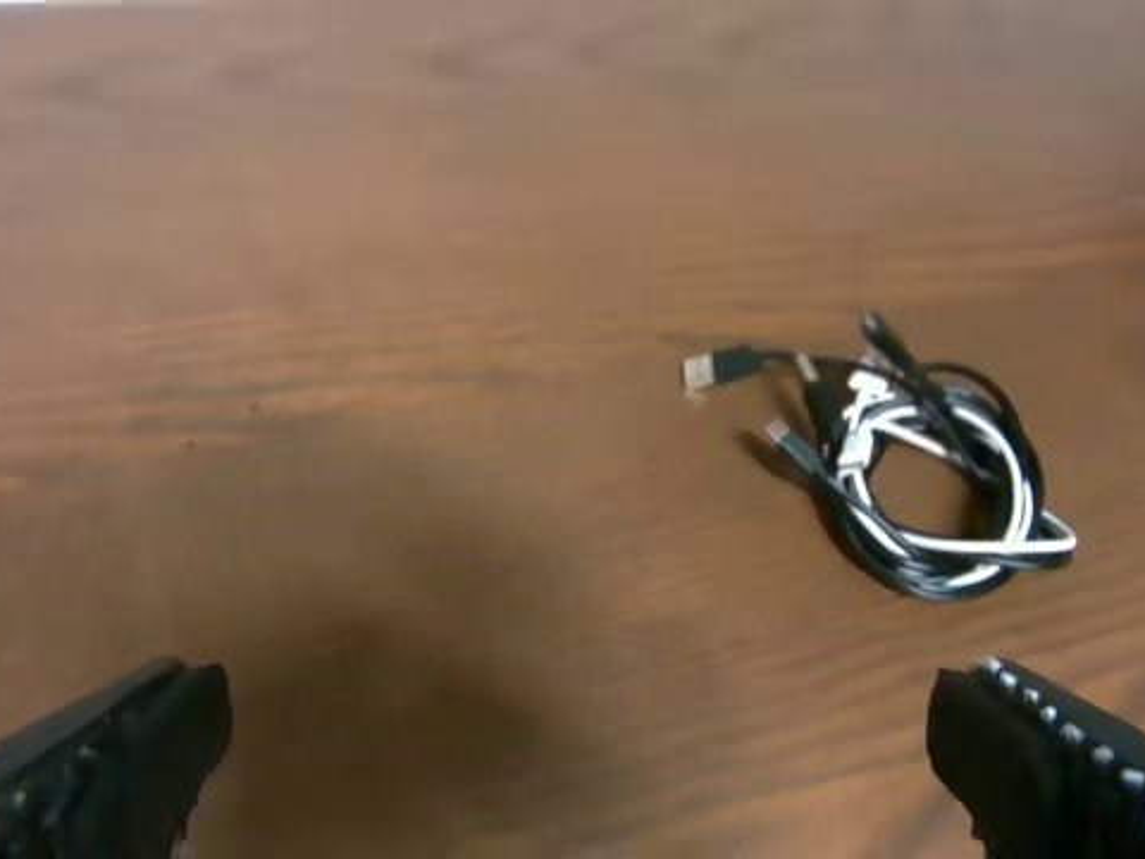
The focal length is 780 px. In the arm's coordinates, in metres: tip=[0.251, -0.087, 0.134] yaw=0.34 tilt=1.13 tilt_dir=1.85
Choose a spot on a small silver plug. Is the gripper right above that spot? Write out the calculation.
Small silver plug: at (716, 371)
Spot straight below the gripper: below the picture
Error right in the picture ≈ 0.075 m
Error up in the picture ≈ 0.190 m
Picture right, in the arm's axes = (cos(yaw), sin(yaw)) = (cos(0.34), sin(0.34)) = (0.943, 0.333)
Picture up, in the arm's axes = (-sin(yaw), cos(yaw)) = (-0.333, 0.943)
Move = error right × picture right + error up × picture up = 0.075 × (0.943, 0.333) + 0.190 × (-0.333, 0.943) = (0.007, 0.204) m
New position = tip + move = (0.251, -0.087) + (0.007, 0.204) = (0.258, 0.117) m
Distance to move = √(0.007² + 0.204²) = 0.204 m
Lined up (within 0.02 m)? 0.204 ≥ 0.02, so no
